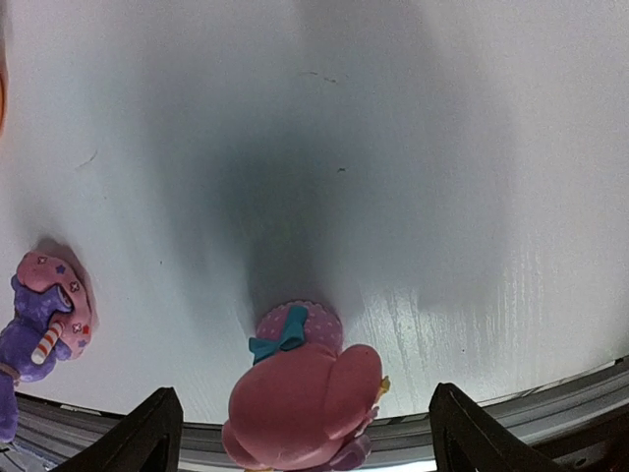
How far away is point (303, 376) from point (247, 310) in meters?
0.050

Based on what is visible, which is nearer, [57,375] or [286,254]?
[286,254]

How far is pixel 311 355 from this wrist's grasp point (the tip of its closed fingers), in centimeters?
1.7

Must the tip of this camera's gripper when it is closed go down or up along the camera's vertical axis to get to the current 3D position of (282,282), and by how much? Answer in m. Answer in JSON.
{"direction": "up", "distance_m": 0.035}

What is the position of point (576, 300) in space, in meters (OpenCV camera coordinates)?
(0.110, 0.026, 0.107)

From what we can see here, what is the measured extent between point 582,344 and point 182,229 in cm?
18.0

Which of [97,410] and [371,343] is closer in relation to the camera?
[371,343]

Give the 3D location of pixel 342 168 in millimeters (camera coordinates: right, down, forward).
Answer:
(11, -22, 109)

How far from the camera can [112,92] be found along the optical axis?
0.377ft

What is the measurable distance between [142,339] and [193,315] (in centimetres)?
4.0

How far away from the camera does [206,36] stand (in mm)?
103

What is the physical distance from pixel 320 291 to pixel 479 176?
7.0cm

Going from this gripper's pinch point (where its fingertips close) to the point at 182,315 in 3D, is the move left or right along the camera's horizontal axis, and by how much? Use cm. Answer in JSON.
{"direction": "left", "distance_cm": 5.5}

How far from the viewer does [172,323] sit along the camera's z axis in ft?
0.470

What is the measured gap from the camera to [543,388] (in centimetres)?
12.1

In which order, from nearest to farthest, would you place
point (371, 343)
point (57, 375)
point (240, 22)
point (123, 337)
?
point (240, 22) → point (371, 343) → point (123, 337) → point (57, 375)

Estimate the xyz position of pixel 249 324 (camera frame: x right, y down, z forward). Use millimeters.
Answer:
(-24, 36, 135)

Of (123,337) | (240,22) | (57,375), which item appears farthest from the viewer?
(57,375)

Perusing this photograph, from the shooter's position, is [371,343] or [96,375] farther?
[96,375]

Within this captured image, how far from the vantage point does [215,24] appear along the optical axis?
101 mm

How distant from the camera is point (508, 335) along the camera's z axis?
116 mm

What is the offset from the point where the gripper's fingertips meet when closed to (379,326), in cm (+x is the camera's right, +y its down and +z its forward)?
(2.8, -1.7, 3.2)

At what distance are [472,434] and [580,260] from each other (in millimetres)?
84

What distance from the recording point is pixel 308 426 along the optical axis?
0.080 metres

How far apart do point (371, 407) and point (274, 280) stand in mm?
60

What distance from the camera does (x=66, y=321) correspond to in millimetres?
133

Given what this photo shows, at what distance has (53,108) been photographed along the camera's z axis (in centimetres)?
12.2
